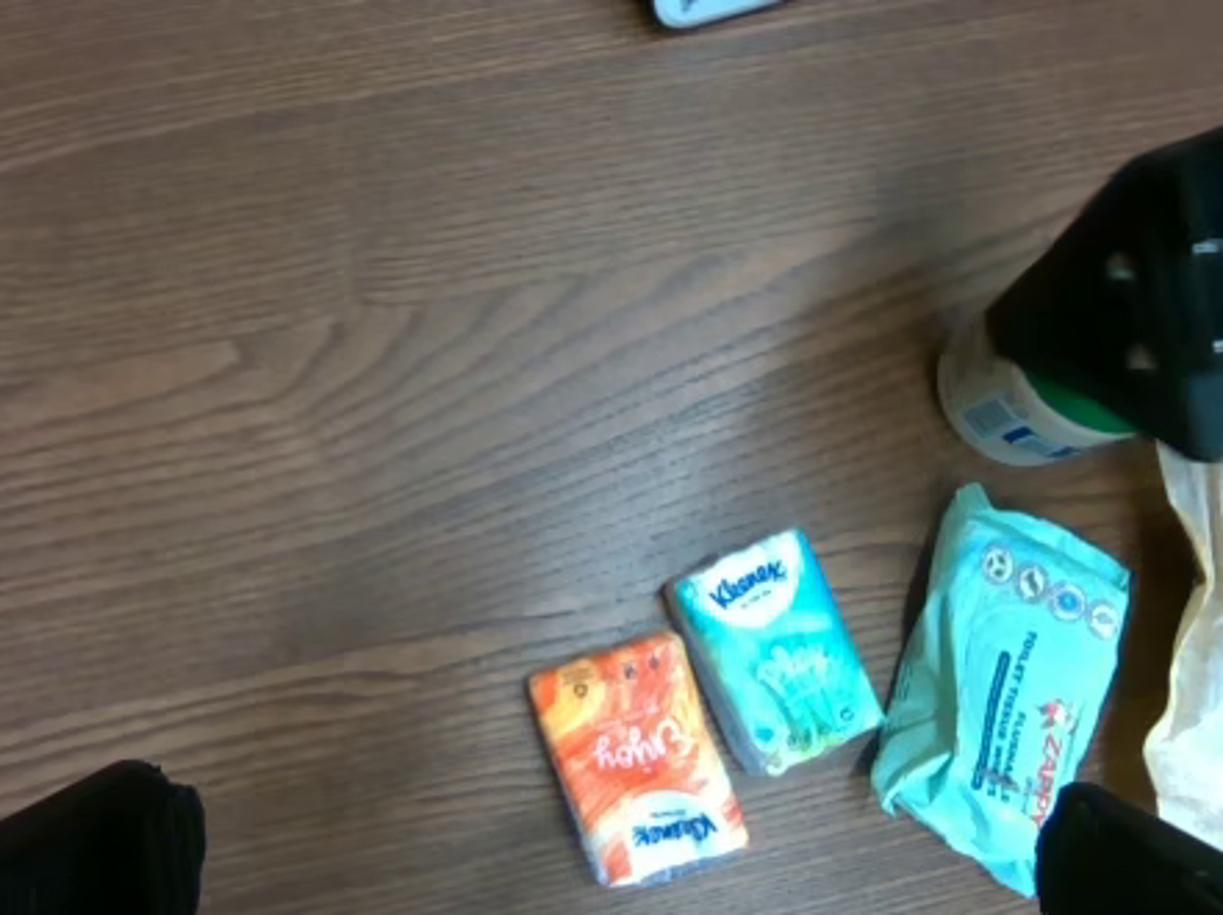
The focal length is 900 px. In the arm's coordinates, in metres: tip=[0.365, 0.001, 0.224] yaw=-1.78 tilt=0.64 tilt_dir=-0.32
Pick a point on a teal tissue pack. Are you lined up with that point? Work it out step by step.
Teal tissue pack: pixel (755, 608)
Spot straight below the gripper: (559, 713)
Gap right in the image ≈ 0.064 m
Gap up in the image ≈ 0.034 m
Image right, in the arm's axes = (cos(yaw), sin(yaw)) = (cos(-1.78), sin(-1.78)) = (-0.208, -0.978)
Image up, in the arm's axes = (-sin(yaw), cos(yaw)) = (0.978, -0.208)
Move = gap right × image right + gap up × image up = 0.064 × (-0.208, -0.978) + 0.034 × (0.978, -0.208) = (0.020, -0.070) m
New position = tip + move = (0.365, 0.001) + (0.020, -0.070) = (0.385, -0.069) m
Length of the move = √(0.020² + (-0.070)²) = 0.073 m
Lined up (within 0.02 m)? 0.073 ≥ 0.02, so no
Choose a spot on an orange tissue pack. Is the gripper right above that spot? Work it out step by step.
Orange tissue pack: pixel (619, 705)
Spot straight below the gripper: (559, 713)
Gap right in the image ≈ 0.019 m
Gap up in the image ≈ 0.002 m
Image right, in the arm's axes = (cos(yaw), sin(yaw)) = (cos(-1.78), sin(-1.78)) = (-0.208, -0.978)
Image up, in the arm's axes = (-sin(yaw), cos(yaw)) = (0.978, -0.208)
Move = gap right × image right + gap up × image up = 0.019 × (-0.208, -0.978) + 0.002 × (0.978, -0.208) = (-0.002, -0.019) m
New position = tip + move = (0.365, 0.001) + (-0.002, -0.019) = (0.363, -0.018) m
Length of the move = √((-0.002)² + (-0.019)²) = 0.019 m
Lined up (within 0.02 m)? 0.019 < 0.02, so yes
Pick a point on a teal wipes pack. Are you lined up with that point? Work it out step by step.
Teal wipes pack: pixel (1008, 664)
Spot straight below the gripper: (559, 713)
Gap right in the image ≈ 0.156 m
Gap up in the image ≈ 0.016 m
Image right, in the arm's axes = (cos(yaw), sin(yaw)) = (cos(-1.78), sin(-1.78)) = (-0.208, -0.978)
Image up, in the arm's axes = (-sin(yaw), cos(yaw)) = (0.978, -0.208)
Move = gap right × image right + gap up × image up = 0.156 × (-0.208, -0.978) + 0.016 × (0.978, -0.208) = (-0.017, -0.156) m
New position = tip + move = (0.365, 0.001) + (-0.017, -0.156) = (0.348, -0.155) m
Length of the move = √((-0.017)² + (-0.156)²) = 0.157 m
Lined up (within 0.02 m)? 0.157 ≥ 0.02, so no
